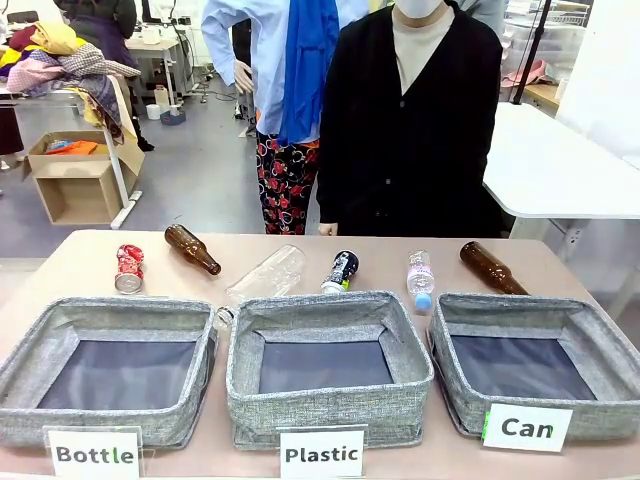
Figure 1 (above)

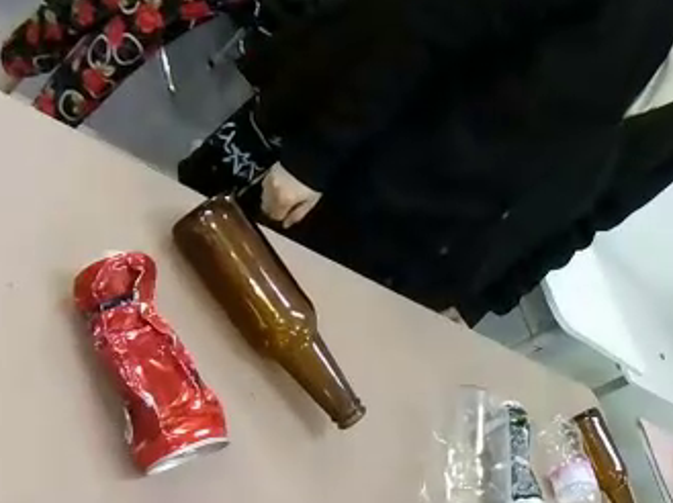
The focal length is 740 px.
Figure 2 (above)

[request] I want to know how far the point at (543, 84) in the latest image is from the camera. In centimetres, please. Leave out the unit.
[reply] 84.5
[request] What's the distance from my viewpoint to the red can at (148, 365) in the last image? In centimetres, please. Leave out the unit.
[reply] 40.7
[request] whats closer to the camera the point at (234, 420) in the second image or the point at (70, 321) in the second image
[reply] point at (70, 321) in the second image
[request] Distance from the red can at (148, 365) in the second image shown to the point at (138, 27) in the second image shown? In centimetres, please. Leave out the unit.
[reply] 96.7
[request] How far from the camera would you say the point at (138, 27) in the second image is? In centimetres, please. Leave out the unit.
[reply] 122.7
